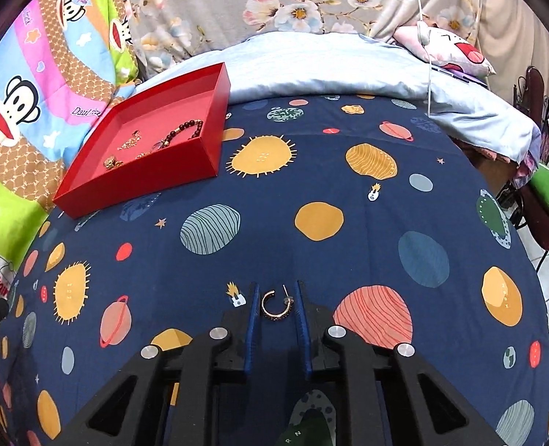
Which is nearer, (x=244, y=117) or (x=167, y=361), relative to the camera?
(x=167, y=361)

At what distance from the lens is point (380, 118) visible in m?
0.265

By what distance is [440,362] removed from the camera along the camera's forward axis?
0.261ft

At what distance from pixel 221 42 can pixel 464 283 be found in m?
1.244

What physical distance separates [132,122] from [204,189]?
0.309 meters

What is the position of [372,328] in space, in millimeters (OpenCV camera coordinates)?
(52, 55, 102)

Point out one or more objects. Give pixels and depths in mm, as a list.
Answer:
- red box (140, 185): 201 mm

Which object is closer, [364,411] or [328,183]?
[364,411]

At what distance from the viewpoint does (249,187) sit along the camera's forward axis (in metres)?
0.191

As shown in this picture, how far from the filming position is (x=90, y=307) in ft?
0.439

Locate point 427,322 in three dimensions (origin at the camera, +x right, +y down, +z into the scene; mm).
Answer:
(85, 55, 97)

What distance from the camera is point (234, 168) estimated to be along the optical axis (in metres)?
0.214

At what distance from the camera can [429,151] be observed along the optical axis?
0.203 m

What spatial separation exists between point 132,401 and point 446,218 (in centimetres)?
20.6

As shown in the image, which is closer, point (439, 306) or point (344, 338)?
point (344, 338)

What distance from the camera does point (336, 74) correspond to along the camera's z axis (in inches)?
13.15

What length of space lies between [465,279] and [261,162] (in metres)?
0.199

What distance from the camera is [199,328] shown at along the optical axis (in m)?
0.117
